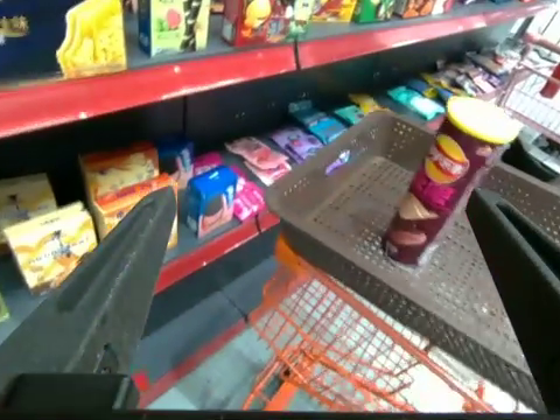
What's the distance to the point at 212,403 from the camera position in m?
1.056 m
Quick one: the point at 172,34 or the point at 7,284, which is farther out from the camera?
the point at 7,284
please estimate depth for the point at 16,365
(in m)
0.065 m
